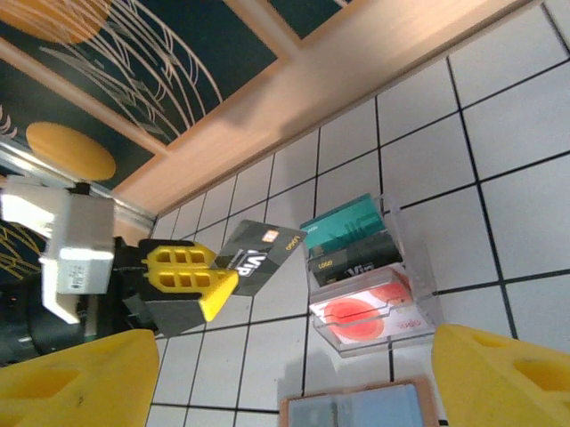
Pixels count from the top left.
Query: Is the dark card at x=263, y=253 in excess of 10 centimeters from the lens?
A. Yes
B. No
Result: A
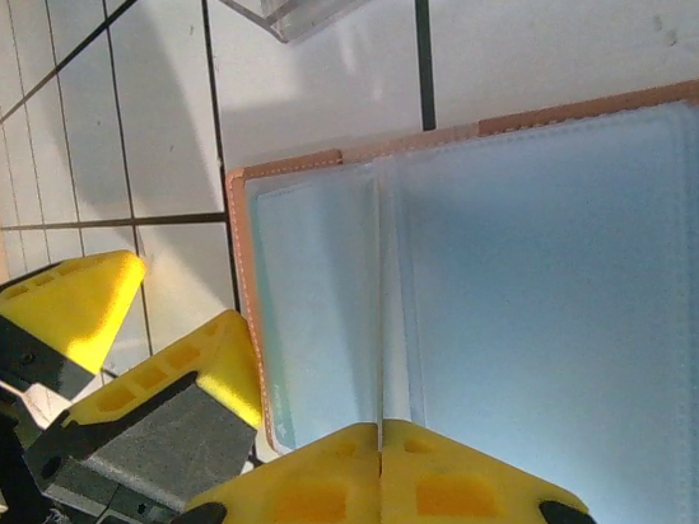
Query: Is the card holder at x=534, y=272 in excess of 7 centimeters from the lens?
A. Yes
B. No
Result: A
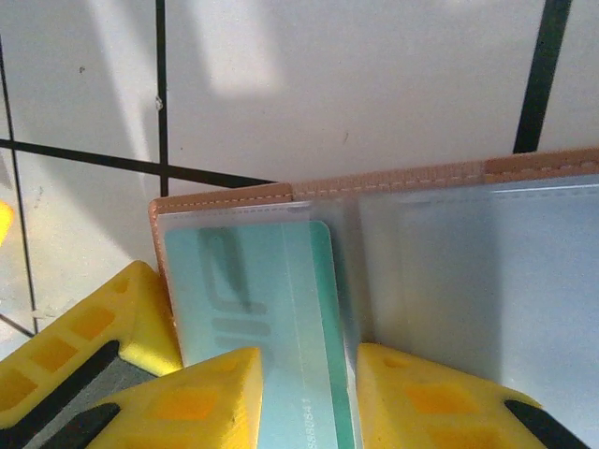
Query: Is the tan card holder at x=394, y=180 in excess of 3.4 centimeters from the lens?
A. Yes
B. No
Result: A
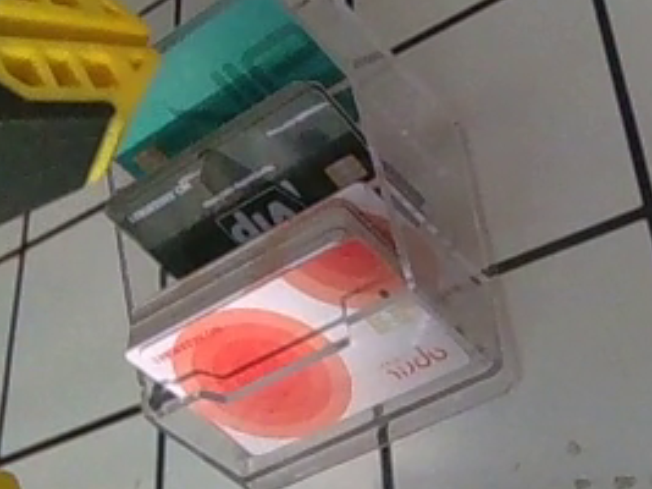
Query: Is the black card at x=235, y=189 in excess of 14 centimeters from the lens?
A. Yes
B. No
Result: A
